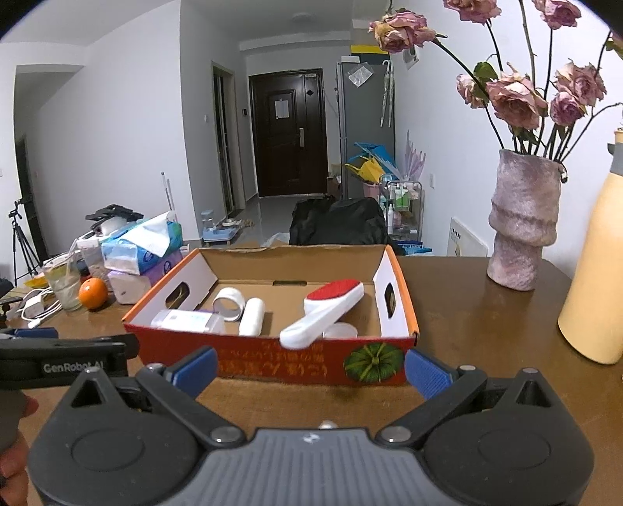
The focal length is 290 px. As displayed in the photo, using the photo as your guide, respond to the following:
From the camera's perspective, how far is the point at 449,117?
1.217 m

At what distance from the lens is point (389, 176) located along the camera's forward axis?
212.3 centimetres

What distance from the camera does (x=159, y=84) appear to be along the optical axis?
1.992m

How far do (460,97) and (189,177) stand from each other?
2353 millimetres

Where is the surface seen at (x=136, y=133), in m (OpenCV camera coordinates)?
(-1.744, -1.464, 2.213)

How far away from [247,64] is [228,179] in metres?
2.128

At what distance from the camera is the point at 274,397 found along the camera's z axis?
28.4 centimetres

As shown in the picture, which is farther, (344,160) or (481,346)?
(344,160)

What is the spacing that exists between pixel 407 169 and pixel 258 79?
318.8cm

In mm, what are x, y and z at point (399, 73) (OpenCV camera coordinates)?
(782, -1864, 2028)

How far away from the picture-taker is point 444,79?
1.155m

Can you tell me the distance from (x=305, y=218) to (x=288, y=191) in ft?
11.093

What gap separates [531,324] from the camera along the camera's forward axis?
34.7 centimetres

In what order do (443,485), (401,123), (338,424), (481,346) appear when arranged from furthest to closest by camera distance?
(401,123), (481,346), (338,424), (443,485)

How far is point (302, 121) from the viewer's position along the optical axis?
160.47 inches

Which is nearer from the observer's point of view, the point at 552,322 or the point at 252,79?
the point at 552,322

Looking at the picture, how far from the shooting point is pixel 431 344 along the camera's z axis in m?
0.340

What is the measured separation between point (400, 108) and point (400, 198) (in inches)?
46.41

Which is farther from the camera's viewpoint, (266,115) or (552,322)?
(266,115)

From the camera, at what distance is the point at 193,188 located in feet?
8.470

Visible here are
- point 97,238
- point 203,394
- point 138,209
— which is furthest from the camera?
point 138,209

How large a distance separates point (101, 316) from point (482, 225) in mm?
1289

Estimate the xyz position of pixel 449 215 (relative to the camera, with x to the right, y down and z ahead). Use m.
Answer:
(0.737, -0.351, 1.409)
